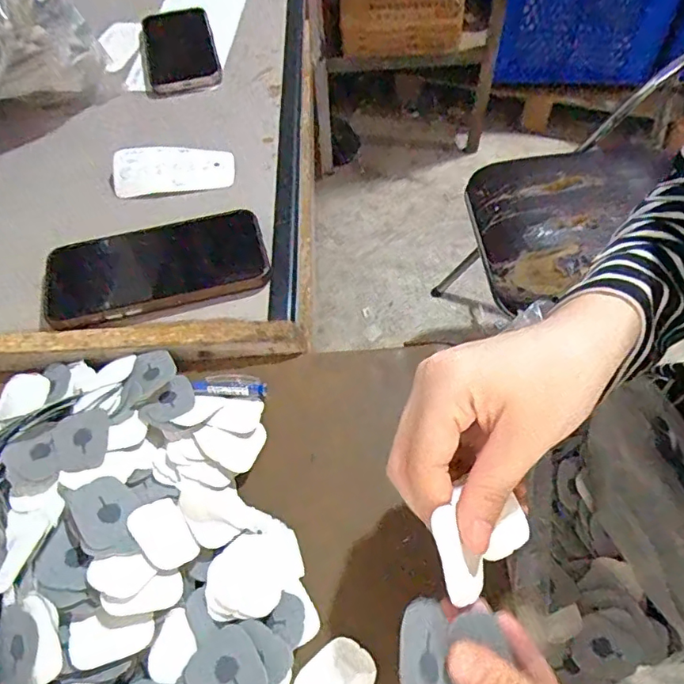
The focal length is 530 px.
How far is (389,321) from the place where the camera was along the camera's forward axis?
4.353 ft

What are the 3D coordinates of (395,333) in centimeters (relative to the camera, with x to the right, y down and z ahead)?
(13.0, -1.8, 129.8)

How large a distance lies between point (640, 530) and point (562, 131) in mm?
1601

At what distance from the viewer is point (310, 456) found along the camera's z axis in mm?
329

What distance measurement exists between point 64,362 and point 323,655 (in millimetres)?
258

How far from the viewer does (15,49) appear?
0.478 metres

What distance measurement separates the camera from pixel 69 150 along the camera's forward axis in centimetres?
51.8

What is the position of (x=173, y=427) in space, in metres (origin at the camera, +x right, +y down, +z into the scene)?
(-0.104, 0.053, 0.326)

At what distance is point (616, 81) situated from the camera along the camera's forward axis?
5.136 feet

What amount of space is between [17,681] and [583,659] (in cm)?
32.1

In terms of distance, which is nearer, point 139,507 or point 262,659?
point 262,659

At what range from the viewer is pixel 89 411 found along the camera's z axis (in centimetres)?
32.3

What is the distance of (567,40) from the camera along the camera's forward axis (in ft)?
4.904

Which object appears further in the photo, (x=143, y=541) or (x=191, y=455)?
(x=191, y=455)

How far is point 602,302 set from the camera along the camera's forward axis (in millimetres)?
267

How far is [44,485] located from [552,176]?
37.21 inches

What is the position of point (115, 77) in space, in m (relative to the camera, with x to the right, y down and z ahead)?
(-0.237, -0.276, 0.577)

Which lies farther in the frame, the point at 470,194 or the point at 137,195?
the point at 470,194

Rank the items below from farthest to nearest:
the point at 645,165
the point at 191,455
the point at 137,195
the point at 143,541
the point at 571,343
the point at 645,165, the point at 137,195, the point at 191,455, the point at 143,541, the point at 571,343

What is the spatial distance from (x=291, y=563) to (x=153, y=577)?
0.237 feet

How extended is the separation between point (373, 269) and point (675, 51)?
0.992 meters

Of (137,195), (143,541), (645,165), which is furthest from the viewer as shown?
(645,165)

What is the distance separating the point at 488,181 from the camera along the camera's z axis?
3.344 ft
